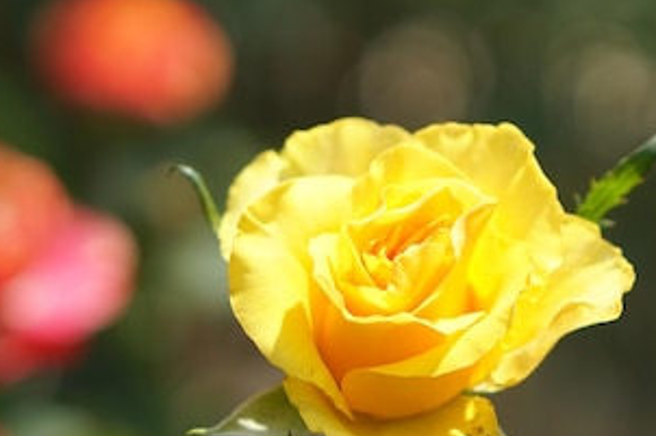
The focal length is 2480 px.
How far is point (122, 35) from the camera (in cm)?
101.8
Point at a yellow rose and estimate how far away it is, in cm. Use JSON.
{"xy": [407, 289], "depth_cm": 46.5}
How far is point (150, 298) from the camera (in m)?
1.045
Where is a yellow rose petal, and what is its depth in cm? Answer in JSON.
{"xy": [285, 274], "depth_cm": 46.6}
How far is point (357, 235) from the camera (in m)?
0.471
